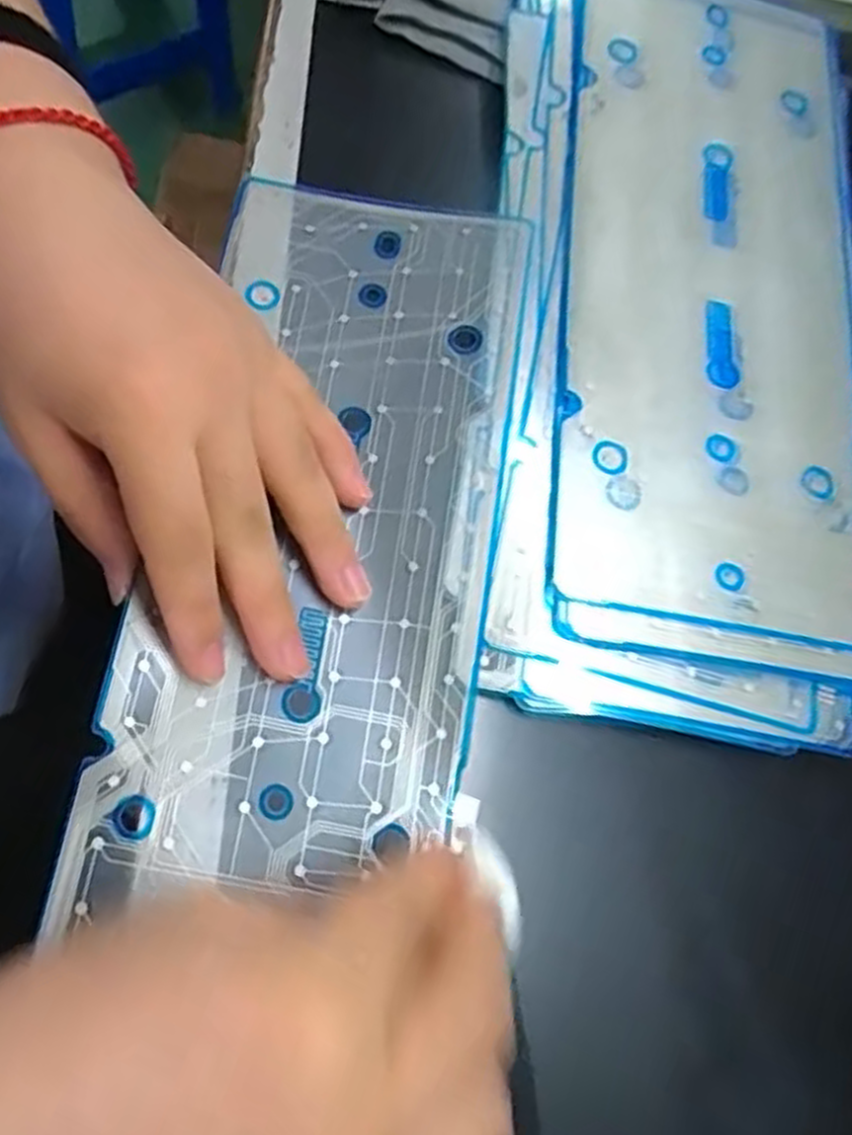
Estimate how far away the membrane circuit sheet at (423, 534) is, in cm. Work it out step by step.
Opposite edges: (429, 211), (253, 890)
Real size ≈ 22.7 cm
Size in the image = √((429 - 253)² + (890 - 211)²) = 701 px
Focal length ≈ 790 px
Depth = focal length · real size / size in the image = 790 · 22.7 / 701 = 25.6 cm
